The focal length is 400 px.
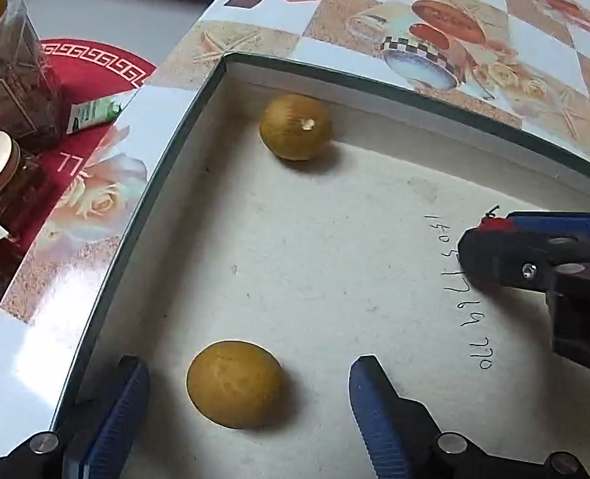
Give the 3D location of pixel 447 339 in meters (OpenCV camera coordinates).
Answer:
(0.055, 0.035, 0.134)

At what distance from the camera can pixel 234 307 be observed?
0.133 m

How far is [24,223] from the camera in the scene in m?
0.334

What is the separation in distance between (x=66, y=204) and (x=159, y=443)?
10.5 cm

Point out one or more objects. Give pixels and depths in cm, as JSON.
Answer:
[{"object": "white tray", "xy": [311, 257], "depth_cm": 14.3}]

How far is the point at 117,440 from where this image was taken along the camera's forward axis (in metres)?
0.079

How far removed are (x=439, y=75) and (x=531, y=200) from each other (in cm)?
8.7

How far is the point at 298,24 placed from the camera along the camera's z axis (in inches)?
8.27

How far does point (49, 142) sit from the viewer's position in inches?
14.97

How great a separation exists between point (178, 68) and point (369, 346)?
160 millimetres

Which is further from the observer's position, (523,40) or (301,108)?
(523,40)

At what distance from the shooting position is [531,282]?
0.104m

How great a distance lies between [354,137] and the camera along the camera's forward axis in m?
0.168

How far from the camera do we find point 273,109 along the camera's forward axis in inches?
5.69

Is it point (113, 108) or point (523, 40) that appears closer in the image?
point (523, 40)

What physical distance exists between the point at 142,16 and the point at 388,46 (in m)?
1.126

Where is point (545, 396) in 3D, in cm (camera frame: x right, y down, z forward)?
(9.9, 5.9, 12.7)

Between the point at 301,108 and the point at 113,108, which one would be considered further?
the point at 113,108
